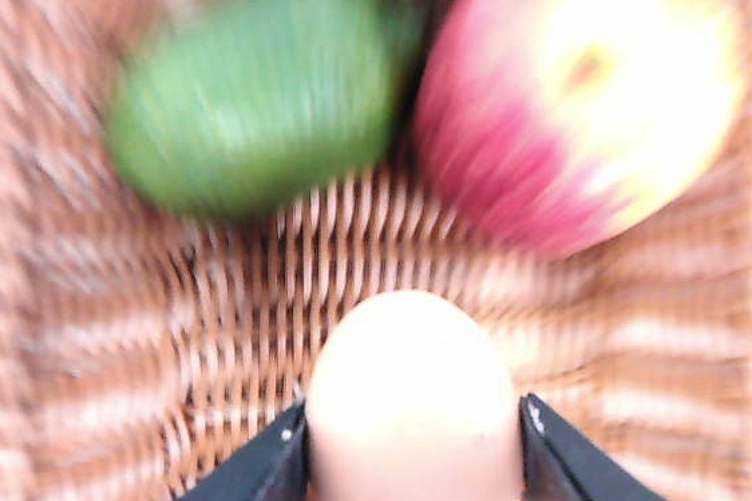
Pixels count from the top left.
Pushing the egg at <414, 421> to the basket at <146, 336> moves it, in depth from the camera, farther
For the egg versus the red-yellow apple in the camera frame, the vertical direction is down.
For the egg to get to the green fruit at <245, 109>, it must be dragged across the image to the left.
To reach the egg, the basket at <146, 336> would have to move horizontally in the image, toward the right.
to get centred horizontally in the frame, the red-yellow apple needs to go left.
Vertical direction in the photo, the green fruit at <245, 109> to the egg: down.
